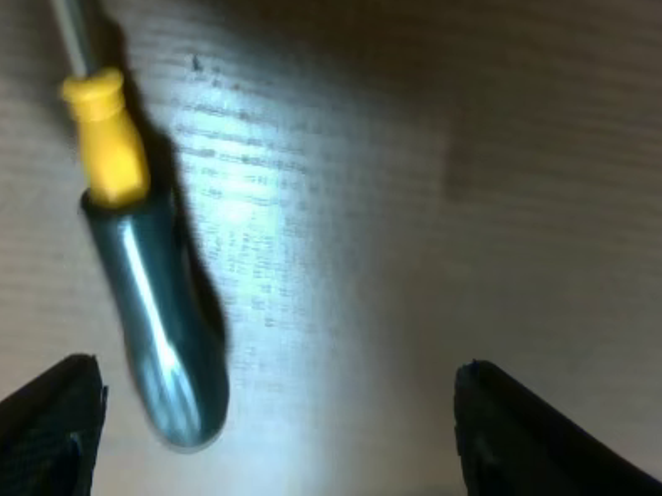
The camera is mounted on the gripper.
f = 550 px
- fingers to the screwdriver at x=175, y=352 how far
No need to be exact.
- 4 cm
